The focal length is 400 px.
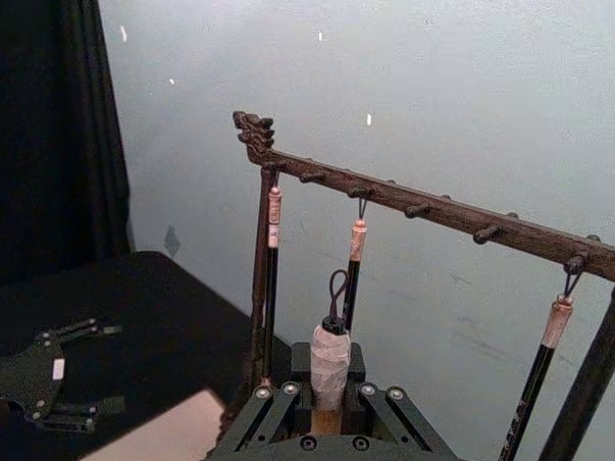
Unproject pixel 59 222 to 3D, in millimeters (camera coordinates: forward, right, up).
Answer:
(890, -553, 17)

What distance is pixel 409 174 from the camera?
0.416m

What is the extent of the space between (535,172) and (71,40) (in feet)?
2.911

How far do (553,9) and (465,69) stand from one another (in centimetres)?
7.4

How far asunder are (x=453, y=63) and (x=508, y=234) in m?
0.219

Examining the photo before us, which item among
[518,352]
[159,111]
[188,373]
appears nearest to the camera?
[518,352]

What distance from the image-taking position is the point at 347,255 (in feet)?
1.665

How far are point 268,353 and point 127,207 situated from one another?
742 mm

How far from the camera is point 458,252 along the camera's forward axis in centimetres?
39.9

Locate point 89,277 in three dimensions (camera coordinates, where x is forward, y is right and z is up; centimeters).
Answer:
(78.8, -43.0, -9.3)

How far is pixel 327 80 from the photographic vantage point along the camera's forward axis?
0.459m

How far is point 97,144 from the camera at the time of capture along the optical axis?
0.881 meters

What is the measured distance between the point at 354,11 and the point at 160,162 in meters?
0.525

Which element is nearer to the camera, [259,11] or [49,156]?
[259,11]

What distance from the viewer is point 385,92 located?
0.412 meters

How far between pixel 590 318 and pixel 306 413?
307mm

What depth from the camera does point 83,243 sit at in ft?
3.086

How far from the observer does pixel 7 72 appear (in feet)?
2.466

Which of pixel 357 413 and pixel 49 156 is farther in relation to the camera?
pixel 49 156

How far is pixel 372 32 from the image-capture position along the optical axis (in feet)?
1.325

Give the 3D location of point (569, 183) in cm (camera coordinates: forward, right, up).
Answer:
(31.6, 20.8, 3.8)

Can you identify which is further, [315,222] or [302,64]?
[315,222]

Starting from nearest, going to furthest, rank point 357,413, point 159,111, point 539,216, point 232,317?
point 357,413
point 539,216
point 232,317
point 159,111
